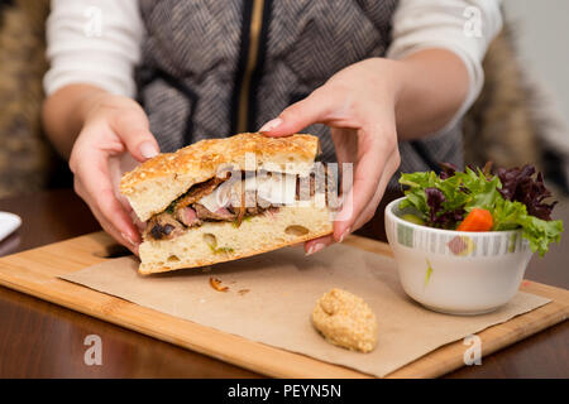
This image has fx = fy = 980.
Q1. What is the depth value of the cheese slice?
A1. Around 66.9 centimetres.

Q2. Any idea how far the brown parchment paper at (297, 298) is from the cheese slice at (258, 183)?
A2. Close to 8.9 centimetres.

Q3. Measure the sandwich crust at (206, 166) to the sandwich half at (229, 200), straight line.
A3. Around 2.8 centimetres.

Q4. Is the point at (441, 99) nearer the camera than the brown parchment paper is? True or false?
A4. false

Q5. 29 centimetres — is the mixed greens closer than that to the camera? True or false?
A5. false

